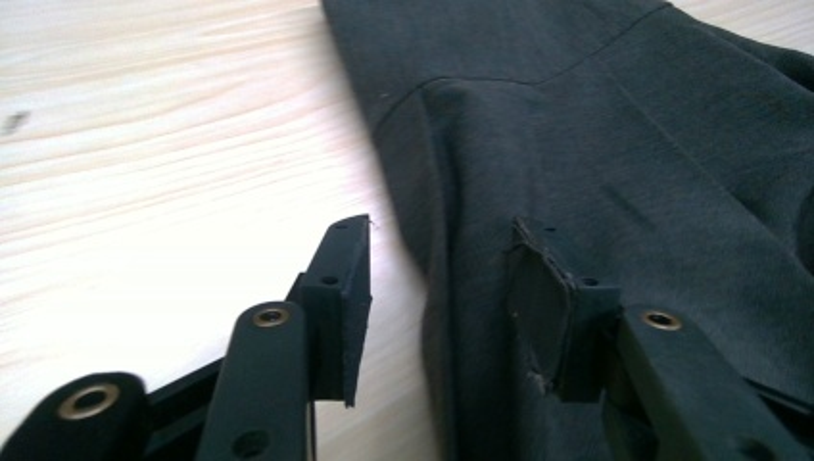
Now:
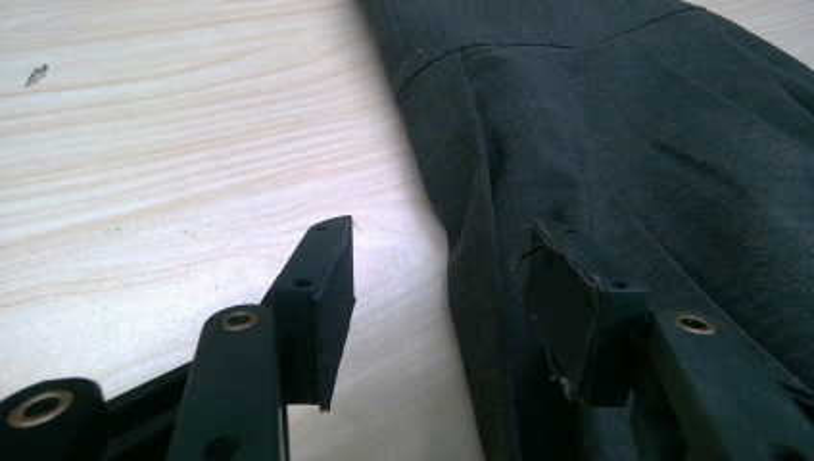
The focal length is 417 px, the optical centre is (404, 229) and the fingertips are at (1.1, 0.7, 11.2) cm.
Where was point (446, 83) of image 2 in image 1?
[409, 128]
